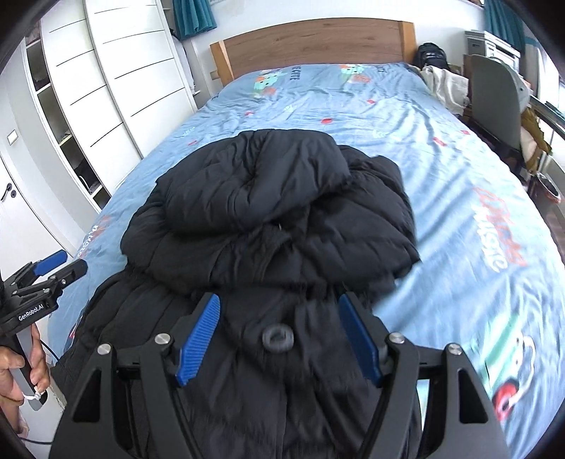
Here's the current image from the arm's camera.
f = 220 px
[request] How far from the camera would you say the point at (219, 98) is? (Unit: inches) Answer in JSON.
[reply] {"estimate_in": 49.4}
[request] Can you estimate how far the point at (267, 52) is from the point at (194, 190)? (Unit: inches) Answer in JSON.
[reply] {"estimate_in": 70.2}
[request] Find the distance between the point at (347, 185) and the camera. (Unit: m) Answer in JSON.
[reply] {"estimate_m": 0.282}
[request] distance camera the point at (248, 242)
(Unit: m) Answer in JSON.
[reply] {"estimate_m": 0.252}
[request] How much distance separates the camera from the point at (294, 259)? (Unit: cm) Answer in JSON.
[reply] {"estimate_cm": 25.0}
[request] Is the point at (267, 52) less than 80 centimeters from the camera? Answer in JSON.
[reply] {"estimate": false}
